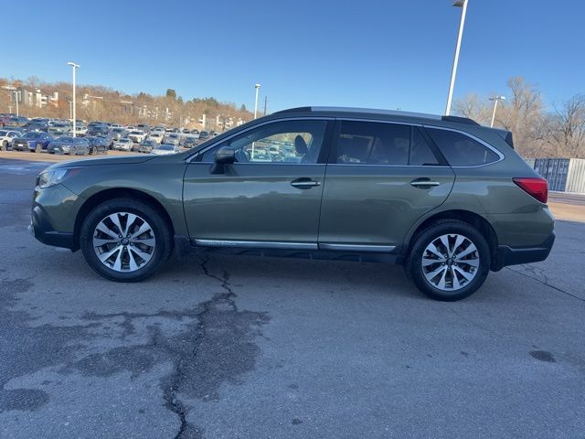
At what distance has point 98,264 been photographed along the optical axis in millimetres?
4527

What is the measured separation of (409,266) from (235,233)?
182cm

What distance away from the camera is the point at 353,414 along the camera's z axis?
2.64m

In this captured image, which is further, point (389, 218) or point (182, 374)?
point (389, 218)

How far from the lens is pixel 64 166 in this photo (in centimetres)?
460

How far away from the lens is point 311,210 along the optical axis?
4.46m

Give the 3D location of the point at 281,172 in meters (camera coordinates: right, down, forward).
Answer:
(-0.11, -0.47, 4.45)

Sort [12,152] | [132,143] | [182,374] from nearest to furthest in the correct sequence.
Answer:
[182,374], [12,152], [132,143]

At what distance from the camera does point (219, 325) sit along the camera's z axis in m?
3.74

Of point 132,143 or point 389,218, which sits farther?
point 132,143

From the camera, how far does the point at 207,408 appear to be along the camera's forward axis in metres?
2.61

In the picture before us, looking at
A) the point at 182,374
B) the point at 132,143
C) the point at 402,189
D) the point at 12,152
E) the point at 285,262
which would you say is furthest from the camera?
the point at 132,143

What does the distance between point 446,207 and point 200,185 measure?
2.48 meters

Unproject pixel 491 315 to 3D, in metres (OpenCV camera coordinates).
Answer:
(1.98, 0.95, 4.43)

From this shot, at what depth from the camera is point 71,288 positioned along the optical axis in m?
4.38

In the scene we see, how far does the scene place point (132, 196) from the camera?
459 centimetres

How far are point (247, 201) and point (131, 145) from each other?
48.4 metres

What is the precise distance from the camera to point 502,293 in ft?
17.0

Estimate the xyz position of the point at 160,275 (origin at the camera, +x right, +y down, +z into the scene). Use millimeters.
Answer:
(-1451, 618, 4895)

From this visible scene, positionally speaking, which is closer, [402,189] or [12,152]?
[402,189]

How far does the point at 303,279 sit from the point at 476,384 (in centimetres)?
238

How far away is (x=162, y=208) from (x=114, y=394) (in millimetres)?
2239

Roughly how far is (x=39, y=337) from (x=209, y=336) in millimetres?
1255
